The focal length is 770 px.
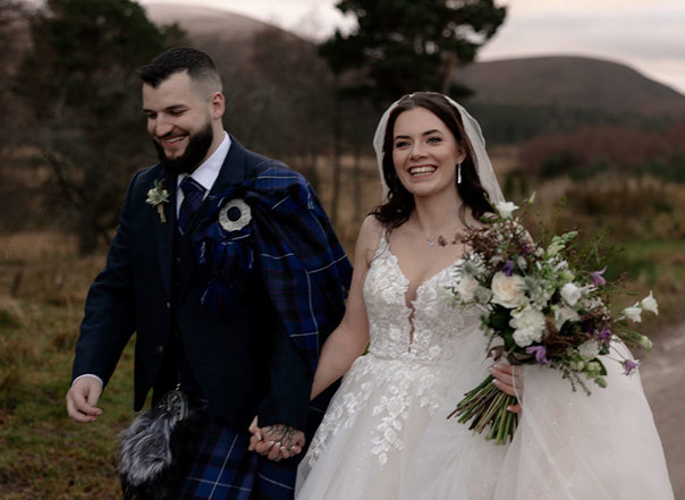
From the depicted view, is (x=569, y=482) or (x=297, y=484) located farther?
(x=297, y=484)

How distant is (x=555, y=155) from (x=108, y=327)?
122 ft

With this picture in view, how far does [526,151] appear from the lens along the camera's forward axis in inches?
1580

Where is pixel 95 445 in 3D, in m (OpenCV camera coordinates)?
(-1.64, 1.30, 5.17)

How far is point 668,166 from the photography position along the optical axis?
3133 centimetres

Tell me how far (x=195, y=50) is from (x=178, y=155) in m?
0.43

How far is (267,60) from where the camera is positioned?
25.7 meters

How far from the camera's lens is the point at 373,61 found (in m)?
23.2

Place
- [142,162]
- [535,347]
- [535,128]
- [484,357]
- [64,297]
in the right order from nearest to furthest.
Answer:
[535,347]
[484,357]
[64,297]
[142,162]
[535,128]

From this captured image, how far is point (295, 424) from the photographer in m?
3.04

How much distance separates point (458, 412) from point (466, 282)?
57 cm

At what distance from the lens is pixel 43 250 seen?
1959 centimetres

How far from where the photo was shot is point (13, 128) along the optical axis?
62.1ft

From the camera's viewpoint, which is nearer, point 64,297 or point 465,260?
point 465,260

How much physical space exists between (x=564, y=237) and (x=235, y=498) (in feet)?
5.41

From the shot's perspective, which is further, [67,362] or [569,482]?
[67,362]

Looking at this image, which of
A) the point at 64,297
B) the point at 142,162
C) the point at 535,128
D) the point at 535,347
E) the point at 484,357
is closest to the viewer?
the point at 535,347

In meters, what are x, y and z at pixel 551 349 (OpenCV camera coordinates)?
(0.71, 0.34, 2.60)

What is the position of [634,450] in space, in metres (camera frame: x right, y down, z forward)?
(1.01, 0.70, 2.67)

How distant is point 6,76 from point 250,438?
1908cm

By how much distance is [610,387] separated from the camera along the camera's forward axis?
2794 millimetres

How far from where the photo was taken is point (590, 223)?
17.7 metres

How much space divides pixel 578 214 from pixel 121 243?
53.6ft
